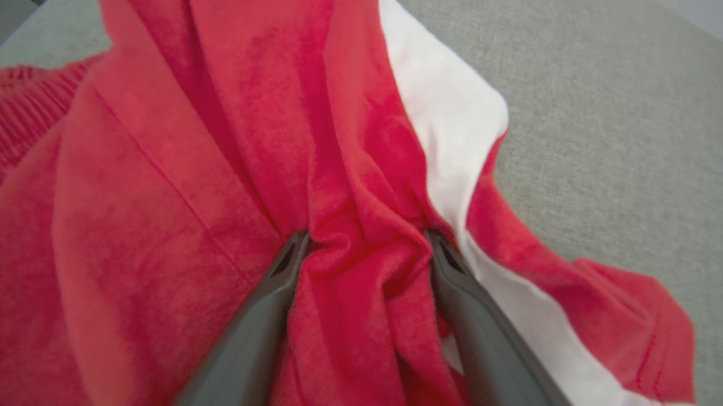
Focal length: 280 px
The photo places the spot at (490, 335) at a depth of 6.1 cm.
